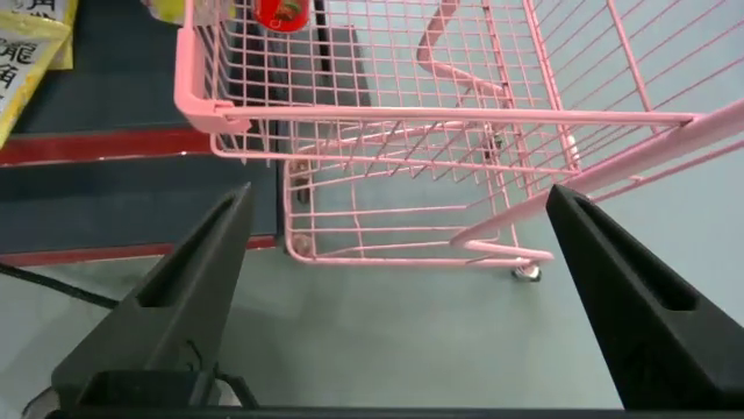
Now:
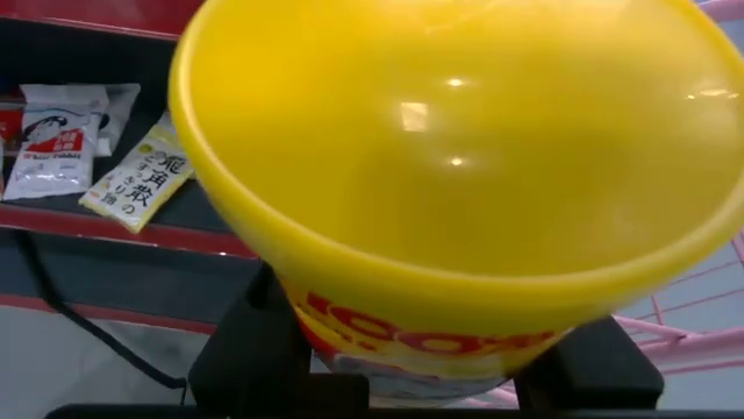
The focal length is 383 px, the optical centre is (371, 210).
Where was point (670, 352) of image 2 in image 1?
[666, 146]
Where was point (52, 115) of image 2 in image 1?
out of view
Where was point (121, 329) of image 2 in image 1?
[66, 271]
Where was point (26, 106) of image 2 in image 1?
out of view
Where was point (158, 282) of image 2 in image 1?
[88, 213]
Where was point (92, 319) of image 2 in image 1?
[27, 267]
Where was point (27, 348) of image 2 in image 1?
out of view
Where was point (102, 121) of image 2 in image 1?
out of view
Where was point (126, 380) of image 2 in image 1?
[90, 318]
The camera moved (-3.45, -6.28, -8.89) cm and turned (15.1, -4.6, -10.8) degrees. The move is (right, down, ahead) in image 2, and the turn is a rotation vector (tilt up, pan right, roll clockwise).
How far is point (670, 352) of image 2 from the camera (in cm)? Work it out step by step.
Match in image 1: (666, 146)
Lens distortion: small
Corrected for the turn = (666, 146) rotated by (-15.1, 4.6, 10.8) degrees = (719, 310)
Parallax in x = 719 - 670 = 49 px
Pixels from centre = 719 - 371 = 348 px
Depth = (focal length * move right - pixels from centre * move ahead) / parallax = (383 * (-3.45) - 348 * (-8.89)) / 49 = (-1321.35 - (-3093.72)) / 49 = 1772.37 / 49 = 36.2 cm
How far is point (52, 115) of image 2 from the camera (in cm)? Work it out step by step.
Match in image 1: out of view, so can't triangulate
Depth by eye: about 67.0 cm
